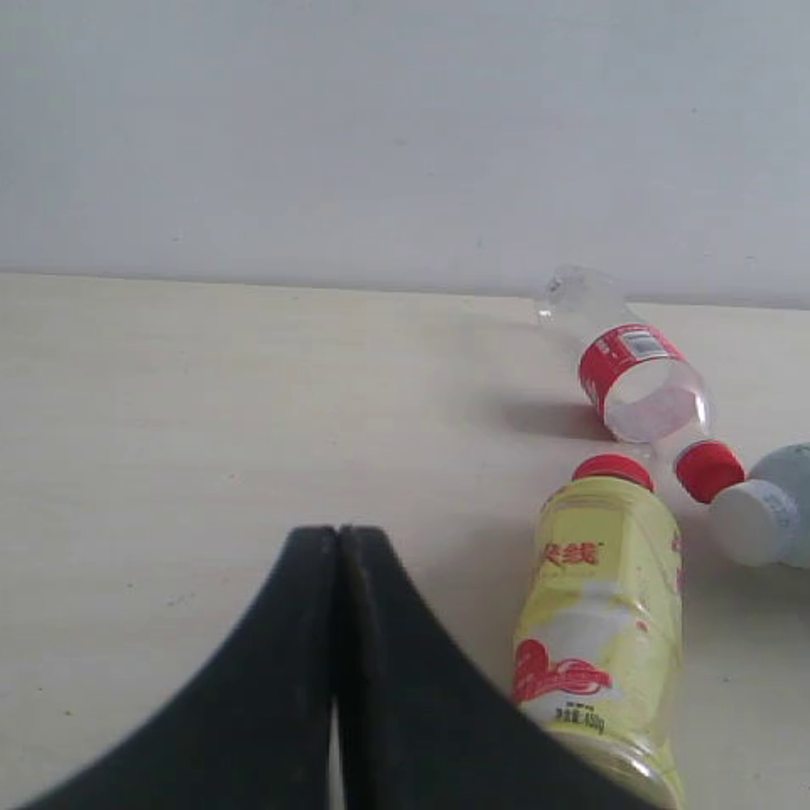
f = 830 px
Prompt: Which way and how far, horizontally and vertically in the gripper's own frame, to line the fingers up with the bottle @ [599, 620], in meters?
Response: 0.10 meters right / 0.13 meters down.

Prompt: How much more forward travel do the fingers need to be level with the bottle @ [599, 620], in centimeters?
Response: 16 centimeters.

